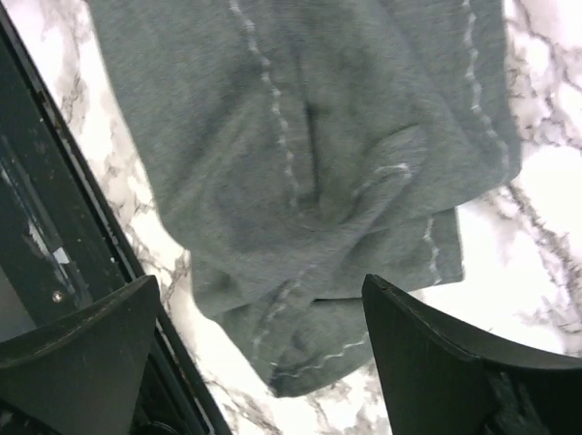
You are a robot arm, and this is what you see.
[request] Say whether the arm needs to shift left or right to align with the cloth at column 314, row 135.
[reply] right
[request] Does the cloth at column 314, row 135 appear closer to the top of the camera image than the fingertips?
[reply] yes
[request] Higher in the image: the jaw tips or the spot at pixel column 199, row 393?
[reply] the jaw tips
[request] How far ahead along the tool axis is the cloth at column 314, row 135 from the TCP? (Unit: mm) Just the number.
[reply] 159
